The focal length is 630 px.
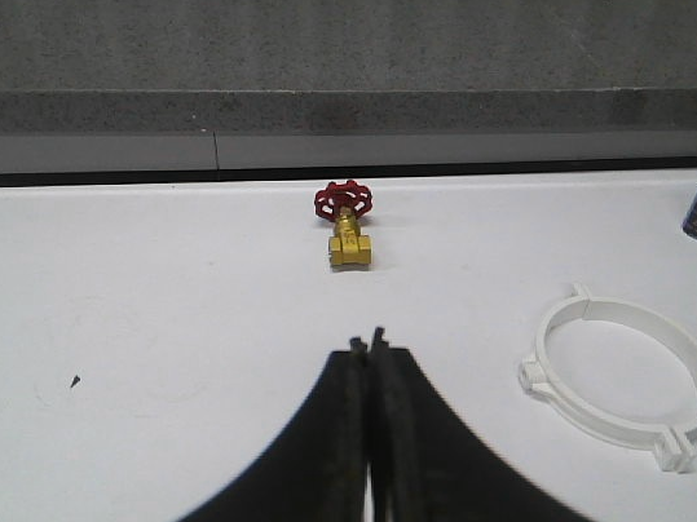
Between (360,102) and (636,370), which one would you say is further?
(360,102)

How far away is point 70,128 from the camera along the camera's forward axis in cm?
56.3

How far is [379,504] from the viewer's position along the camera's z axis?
0.104m

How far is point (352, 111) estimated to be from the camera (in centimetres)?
57.5

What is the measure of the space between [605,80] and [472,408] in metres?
0.358

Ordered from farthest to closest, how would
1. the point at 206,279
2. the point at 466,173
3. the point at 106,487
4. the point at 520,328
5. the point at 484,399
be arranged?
the point at 466,173 > the point at 206,279 > the point at 520,328 > the point at 484,399 > the point at 106,487

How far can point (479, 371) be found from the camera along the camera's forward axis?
0.455 m

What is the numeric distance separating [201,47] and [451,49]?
0.249 metres

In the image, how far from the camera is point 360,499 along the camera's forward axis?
0.077 meters

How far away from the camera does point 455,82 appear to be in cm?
58.5

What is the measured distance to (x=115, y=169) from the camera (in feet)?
1.995

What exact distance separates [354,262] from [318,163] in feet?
0.448

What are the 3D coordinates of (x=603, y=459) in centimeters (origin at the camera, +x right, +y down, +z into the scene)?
(16.2, 12.6, 40.4)

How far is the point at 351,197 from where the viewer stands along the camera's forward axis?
551mm

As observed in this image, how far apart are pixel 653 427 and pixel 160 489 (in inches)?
11.98

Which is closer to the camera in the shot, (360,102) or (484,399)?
(484,399)

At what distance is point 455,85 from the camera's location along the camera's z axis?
578 mm

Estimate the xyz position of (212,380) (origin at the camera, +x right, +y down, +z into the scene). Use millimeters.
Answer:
(-93, 82, 443)

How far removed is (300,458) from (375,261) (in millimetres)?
460

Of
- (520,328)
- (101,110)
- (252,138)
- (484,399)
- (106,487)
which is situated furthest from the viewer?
(252,138)

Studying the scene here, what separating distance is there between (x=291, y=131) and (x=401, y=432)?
0.519 m

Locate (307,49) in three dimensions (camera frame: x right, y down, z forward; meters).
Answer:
(-0.041, -0.209, 0.623)
